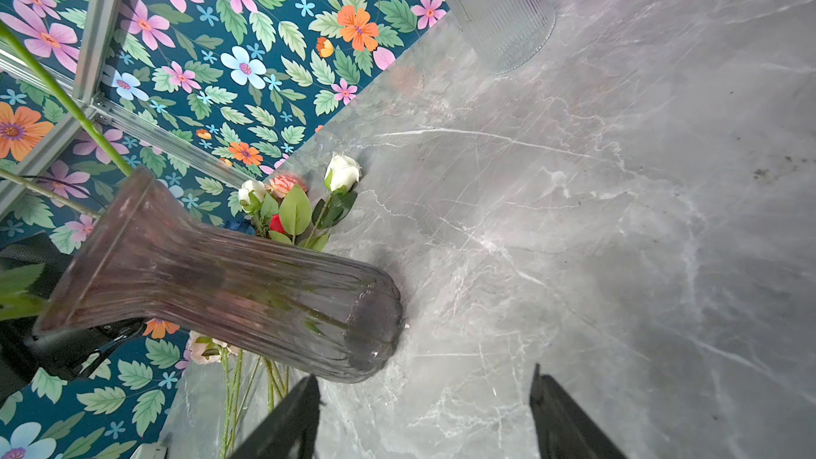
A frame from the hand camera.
In a sideways sweep starting at the far left edge of the camera view, does the gripper line up with the white rosebud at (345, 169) before or after its current spot?
Answer: before
Is the claim 'the vase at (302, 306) is nearer the camera than the white rosebud' true?
Answer: yes
If an ultrasonic sensor beside the lens pinged both, which echo would return last: the vase or the white rosebud?
Answer: the white rosebud
Sweeping left in the camera image, does the gripper travel away from or toward the white rosebud?
Answer: toward
